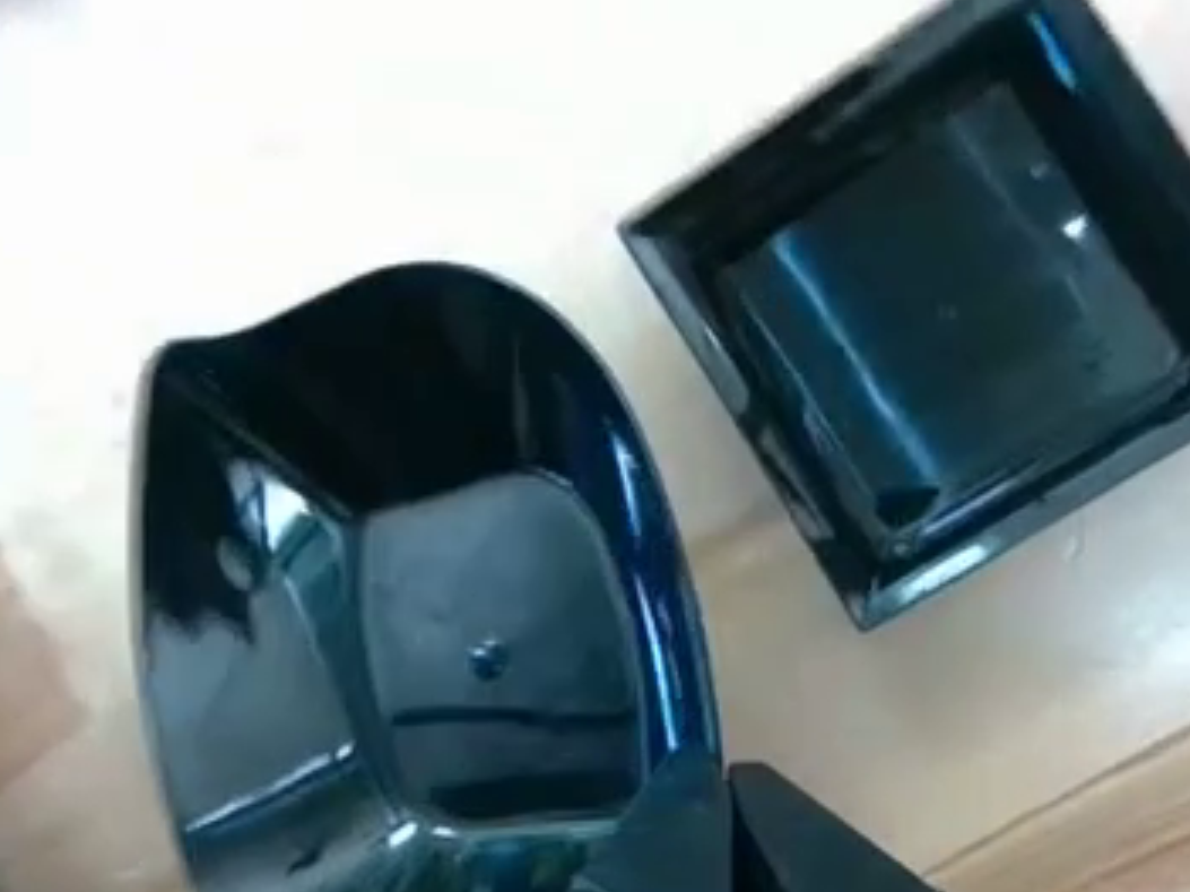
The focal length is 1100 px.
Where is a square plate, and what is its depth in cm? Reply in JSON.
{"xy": [974, 306], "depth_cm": 14.4}
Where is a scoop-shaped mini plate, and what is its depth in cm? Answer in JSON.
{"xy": [405, 727], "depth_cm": 15.3}
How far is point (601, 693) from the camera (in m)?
0.145
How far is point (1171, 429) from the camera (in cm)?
12.7
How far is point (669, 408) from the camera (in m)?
0.159
